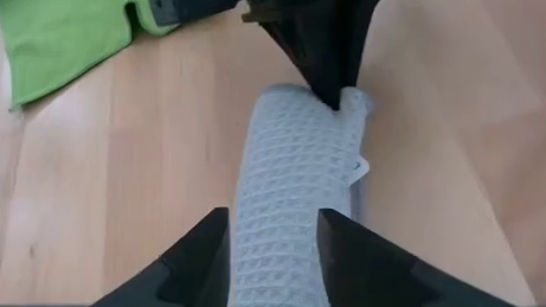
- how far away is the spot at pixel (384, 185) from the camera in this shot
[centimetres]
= 22.7
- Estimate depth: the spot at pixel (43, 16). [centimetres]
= 40.1
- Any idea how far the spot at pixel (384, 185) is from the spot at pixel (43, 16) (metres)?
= 0.398
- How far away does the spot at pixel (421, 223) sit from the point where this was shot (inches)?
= 8.4
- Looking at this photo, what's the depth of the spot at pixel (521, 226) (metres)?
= 0.200
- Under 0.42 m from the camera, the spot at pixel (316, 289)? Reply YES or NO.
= YES
